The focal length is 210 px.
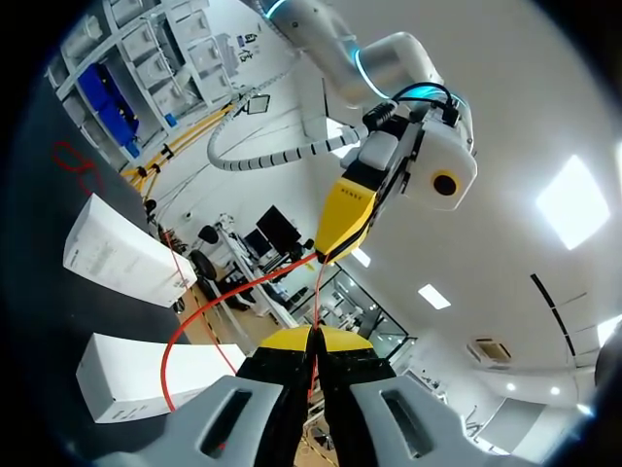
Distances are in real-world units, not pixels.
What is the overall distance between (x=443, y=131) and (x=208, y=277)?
1.748 metres

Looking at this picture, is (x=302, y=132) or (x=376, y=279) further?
(x=376, y=279)

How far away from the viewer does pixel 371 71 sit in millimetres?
220

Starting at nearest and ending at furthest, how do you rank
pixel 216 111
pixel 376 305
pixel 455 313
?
pixel 216 111, pixel 455 313, pixel 376 305

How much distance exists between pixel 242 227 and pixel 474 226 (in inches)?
140.26

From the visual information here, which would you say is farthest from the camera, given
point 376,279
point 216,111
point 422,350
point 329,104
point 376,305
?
point 376,305

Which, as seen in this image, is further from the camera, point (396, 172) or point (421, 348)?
point (421, 348)

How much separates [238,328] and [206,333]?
0.443m

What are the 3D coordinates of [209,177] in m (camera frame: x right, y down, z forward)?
(-1.424, -0.804, 2.386)

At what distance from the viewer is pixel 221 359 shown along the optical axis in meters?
0.238

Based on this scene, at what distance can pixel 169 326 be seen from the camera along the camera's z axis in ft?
1.027

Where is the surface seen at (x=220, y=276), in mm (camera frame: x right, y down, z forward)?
(-1574, 635, 3057)

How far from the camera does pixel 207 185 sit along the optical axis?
8.025 ft

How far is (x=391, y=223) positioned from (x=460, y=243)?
1180mm

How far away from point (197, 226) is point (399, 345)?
5275mm

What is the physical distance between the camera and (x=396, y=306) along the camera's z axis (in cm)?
472.2

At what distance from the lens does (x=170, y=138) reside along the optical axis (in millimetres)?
1325

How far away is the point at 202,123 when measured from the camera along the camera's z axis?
4.780ft

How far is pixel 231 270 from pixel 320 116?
2.528 meters

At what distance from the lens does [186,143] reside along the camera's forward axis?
1.585 meters

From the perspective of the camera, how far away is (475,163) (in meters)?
0.130

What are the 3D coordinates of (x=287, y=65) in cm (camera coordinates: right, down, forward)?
(-37.3, -220.6, 192.0)
